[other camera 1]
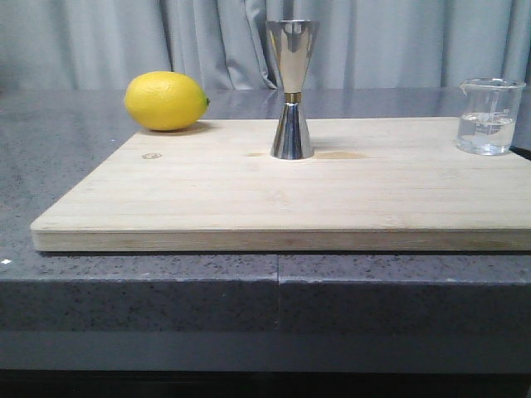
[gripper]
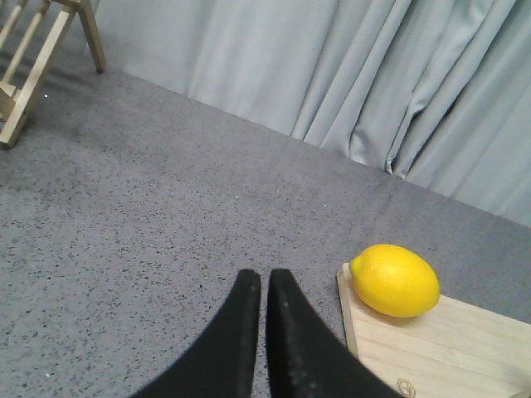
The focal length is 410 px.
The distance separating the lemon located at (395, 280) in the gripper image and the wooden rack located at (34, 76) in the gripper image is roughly 42 cm.
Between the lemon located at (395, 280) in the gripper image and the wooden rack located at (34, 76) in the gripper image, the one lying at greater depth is the wooden rack.
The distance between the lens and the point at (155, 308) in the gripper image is 33 cm.
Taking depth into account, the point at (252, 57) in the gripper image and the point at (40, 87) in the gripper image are 34 cm apart.
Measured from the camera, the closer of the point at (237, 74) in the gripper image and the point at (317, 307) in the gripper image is the point at (317, 307) in the gripper image.
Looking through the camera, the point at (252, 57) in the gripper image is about 68 cm away.
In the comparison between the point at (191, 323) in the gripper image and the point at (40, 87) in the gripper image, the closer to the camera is the point at (191, 323) in the gripper image.
